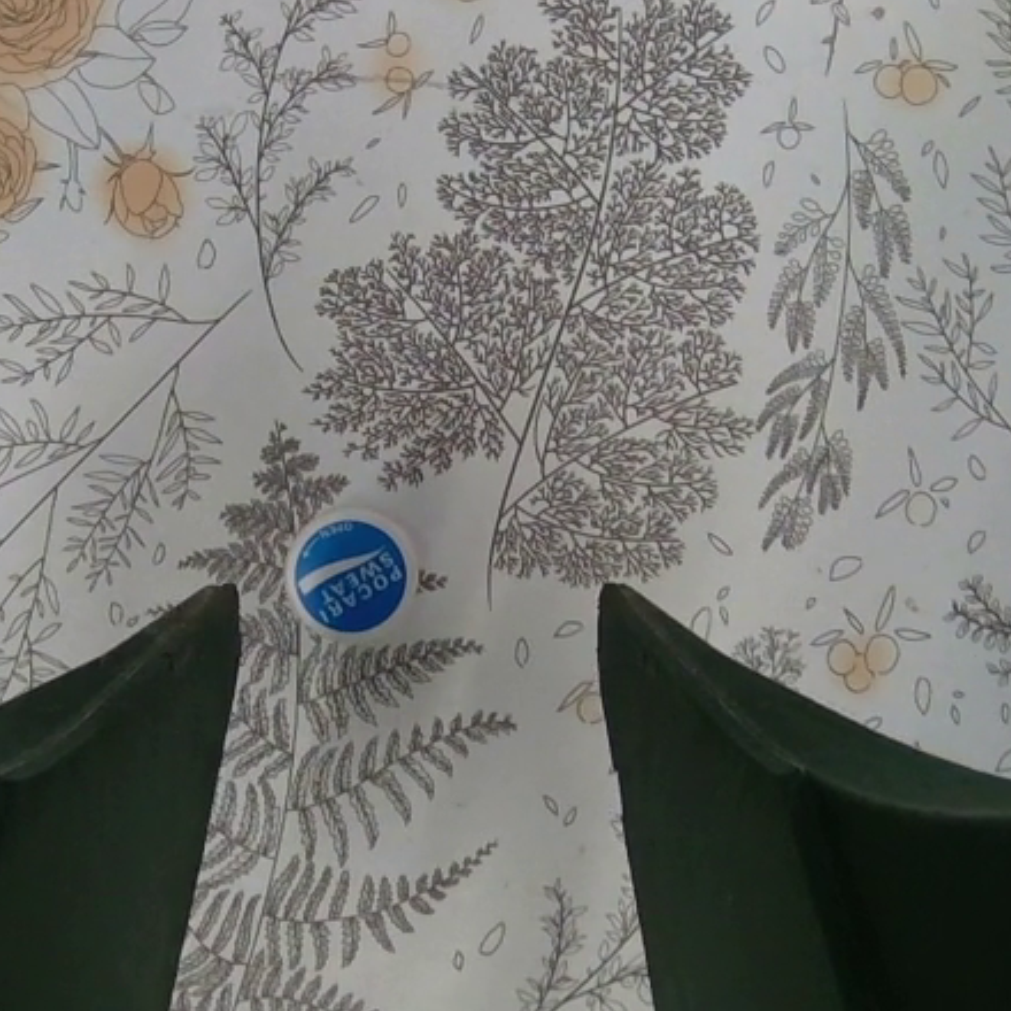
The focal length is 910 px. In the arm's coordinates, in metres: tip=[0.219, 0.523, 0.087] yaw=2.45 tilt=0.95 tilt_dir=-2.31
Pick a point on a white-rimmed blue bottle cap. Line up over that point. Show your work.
White-rimmed blue bottle cap: at (350, 564)
Going straight down, the gripper lands at: (405, 588)
Offset right in the image ≈ -0.012 m
Offset up in the image ≈ 0.005 m
Image right, in the arm's axes = (cos(yaw), sin(yaw)) = (cos(2.45), sin(2.45)) = (-0.770, 0.638)
Image up, in the arm's axes = (-sin(yaw), cos(yaw)) = (-0.638, -0.770)
Move = offset right * image right + offset up * image up = -0.012 * (-0.770, 0.638) + 0.005 * (-0.638, -0.770) = (0.006, -0.012) m
Goal = tip + move = (0.219, 0.523) + (0.006, -0.012) = (0.225, 0.511) m
Length of the move = sqrt(0.006^2 + (-0.012)^2) = 0.013 m
Lined up to begin with (within 0.02 m)? 0.013 < 0.02, so yes
